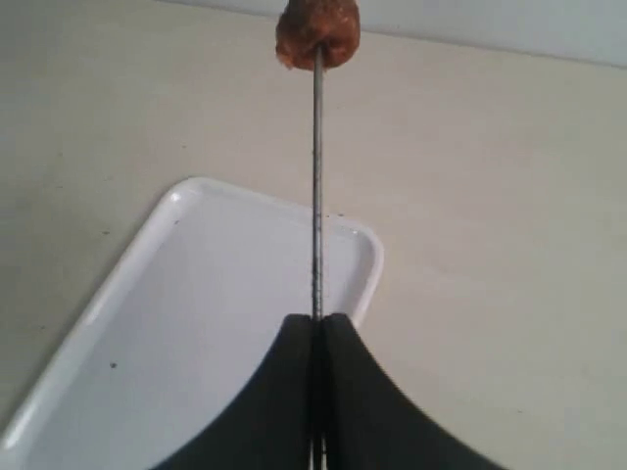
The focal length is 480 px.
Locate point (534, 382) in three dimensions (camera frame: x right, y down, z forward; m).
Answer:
(0.121, 0.091, 0.265)

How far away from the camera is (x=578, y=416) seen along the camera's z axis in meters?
0.25

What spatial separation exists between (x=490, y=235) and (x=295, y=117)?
0.19 meters

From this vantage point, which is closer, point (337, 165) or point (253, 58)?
point (337, 165)

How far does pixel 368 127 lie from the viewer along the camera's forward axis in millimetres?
391

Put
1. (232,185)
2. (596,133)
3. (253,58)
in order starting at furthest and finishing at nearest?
(253,58) > (232,185) > (596,133)

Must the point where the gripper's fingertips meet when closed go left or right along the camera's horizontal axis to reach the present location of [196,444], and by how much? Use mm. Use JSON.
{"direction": "left", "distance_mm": 18}

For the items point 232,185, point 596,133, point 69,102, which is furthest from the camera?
point 69,102

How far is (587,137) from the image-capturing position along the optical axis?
33.5 cm

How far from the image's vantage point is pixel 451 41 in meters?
0.41

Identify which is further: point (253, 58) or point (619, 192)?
point (253, 58)

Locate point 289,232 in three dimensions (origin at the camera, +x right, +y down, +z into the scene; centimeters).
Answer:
(-1.7, 1.2, 35.5)

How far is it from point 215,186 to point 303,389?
1.070 feet

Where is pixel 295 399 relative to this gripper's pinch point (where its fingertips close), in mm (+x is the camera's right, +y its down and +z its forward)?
(-4, -4, -42)

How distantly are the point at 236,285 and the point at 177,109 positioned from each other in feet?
0.69

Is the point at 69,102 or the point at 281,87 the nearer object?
the point at 281,87

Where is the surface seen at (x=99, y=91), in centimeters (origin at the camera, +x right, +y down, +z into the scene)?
(-22.3, -13.1, 51.1)

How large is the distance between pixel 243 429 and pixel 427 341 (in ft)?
0.79

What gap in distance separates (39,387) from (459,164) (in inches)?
13.13

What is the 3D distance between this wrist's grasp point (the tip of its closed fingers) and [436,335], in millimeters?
190

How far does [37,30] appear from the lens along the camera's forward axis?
610mm

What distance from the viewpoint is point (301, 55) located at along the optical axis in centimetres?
11.7

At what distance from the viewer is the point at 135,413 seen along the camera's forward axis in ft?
1.03

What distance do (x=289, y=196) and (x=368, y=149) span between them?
0.07 meters

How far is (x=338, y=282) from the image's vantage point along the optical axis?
12.79 inches

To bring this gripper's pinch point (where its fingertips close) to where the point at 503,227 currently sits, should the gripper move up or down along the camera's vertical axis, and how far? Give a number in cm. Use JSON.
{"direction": "up", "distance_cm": 2.6}

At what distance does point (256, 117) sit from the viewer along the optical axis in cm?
43.2
